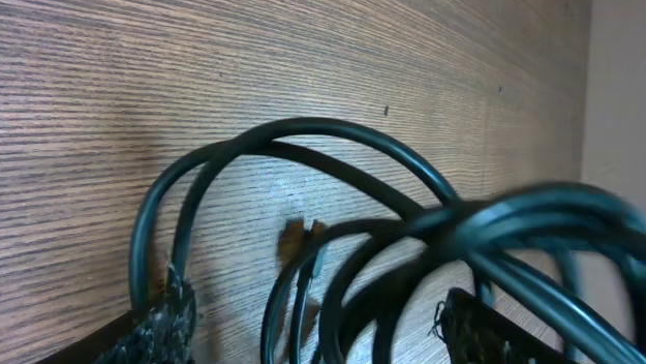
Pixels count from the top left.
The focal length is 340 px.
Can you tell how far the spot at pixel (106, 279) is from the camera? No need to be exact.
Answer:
about 11 cm
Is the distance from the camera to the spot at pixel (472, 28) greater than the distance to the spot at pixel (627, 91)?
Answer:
no
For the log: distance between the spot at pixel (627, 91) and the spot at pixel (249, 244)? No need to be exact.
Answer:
about 74 cm
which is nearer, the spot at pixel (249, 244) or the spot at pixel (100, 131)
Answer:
the spot at pixel (100, 131)
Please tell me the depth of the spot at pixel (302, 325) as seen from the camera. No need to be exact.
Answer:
about 17 cm
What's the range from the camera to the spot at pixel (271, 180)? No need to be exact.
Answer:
about 16 cm
